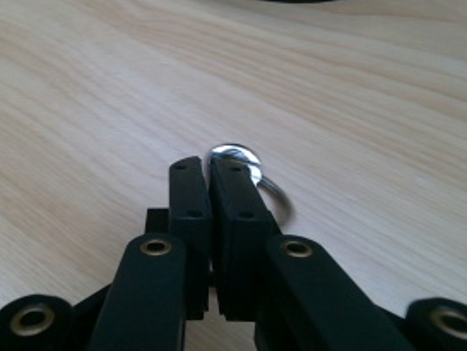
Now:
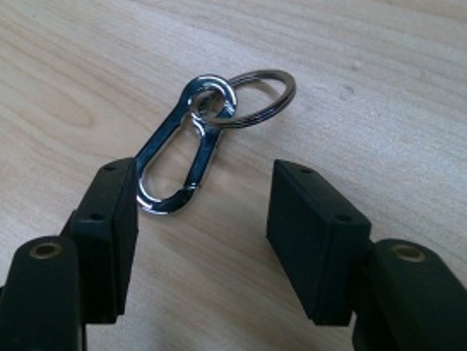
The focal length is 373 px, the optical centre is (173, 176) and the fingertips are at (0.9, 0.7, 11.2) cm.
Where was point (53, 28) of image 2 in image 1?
[137, 85]
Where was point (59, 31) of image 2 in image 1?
[142, 89]
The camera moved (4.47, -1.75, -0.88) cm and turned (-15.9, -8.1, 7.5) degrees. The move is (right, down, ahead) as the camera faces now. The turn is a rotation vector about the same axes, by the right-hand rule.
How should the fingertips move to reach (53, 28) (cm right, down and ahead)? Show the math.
Same point in image 1: (137, 85)
Lens distortion: small
Without the rotation = (137, 85) rotated by (15.9, 8.1, -7.5) degrees = (169, -32)
Disparity in x = 169 − 53 = 116 px
Pixels from centre = 169 − 173 = -4 px
Depth = (focal length × move right − pixels from centre × move ahead) / disparity = (373 × 4.47 − (-4) × (-0.88)) / 116 = (1667.31 − 3.52) / 116 = 1663.79 / 116 = 14.3 cm
Right of the camera = (x − centre x) × depth / focal length = (53 − 173) × 14.3 / 373 = -4.6 cm
Down from the camera = (y − centre y) × depth / focal length = (28 − 176) × 14.3 / 373 = -5.7 cm
From the fingertips = (right, down, depth) − fingertips = (-4.6, -5.7, 14.3) − (0.9, 0.7, 11.2) = (-5.5, -6.4, 3.1) cm
Between the fingers? no
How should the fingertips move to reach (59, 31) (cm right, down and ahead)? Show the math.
Same point in image 1: (142, 89)
Lens distortion: small
Without the rotation = (142, 89) rotated by (15.9, 8.1, -7.5) degrees = (175, -28)
Disparity in x = 175 − 59 = 116 px
Pixels from centre = 175 − 173 = 2 px
Depth = (focal length × move right − pixels from centre × move ahead) / disparity = (373 × 4.47 − 2 × (-0.88)) / 116 = (1667.31 − (-1.76)) / 116 = 1669.07 / 116 = 14.4 cm
Right of the camera = (x − centre x) × depth / focal length = (59 − 173) × 14.4 / 373 = -4.4 cm
Down from the camera = (y − centre y) × depth / focal length = (31 − 176) × 14.4 / 373 = -5.6 cm
From the fingertips = (right, down, depth) − fingertips = (-4.4, -5.6, 14.4) − (0.9, 0.7, 11.2) = (-5.3, -6.3, 3.2) cm
Between the fingers? no
